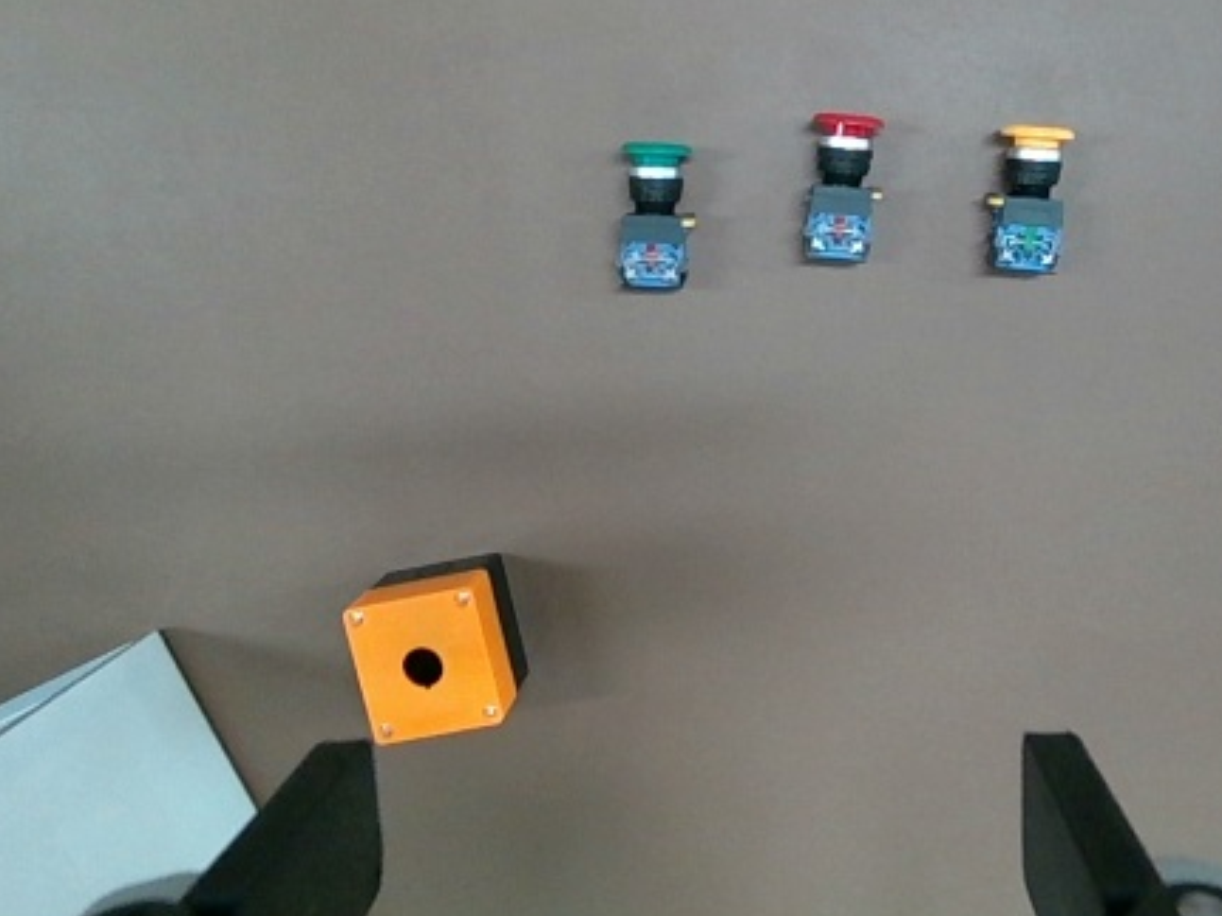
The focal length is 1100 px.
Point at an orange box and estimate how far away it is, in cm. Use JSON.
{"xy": [435, 633], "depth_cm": 58.1}
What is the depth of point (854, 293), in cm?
61.9
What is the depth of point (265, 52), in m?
0.605
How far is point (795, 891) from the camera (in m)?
0.666
